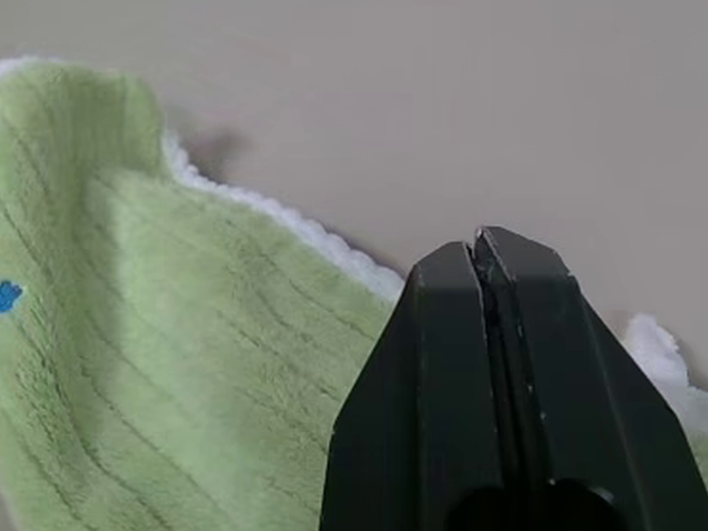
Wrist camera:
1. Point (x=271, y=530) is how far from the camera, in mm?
The z-distance from the camera to point (x=271, y=530) is 144 mm.
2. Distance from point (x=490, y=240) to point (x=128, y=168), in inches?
Straight-line distance, point (x=128, y=168) to point (x=490, y=240): 7.3 in.
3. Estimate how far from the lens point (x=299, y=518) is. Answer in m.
From the lens, point (x=299, y=518) is about 0.143 m away.
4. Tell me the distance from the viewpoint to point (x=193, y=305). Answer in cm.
Seen from the camera, point (x=193, y=305) lies at a depth of 19.3 cm.
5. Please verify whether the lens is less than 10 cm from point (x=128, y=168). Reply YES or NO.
NO
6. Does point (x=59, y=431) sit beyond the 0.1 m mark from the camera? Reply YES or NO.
YES
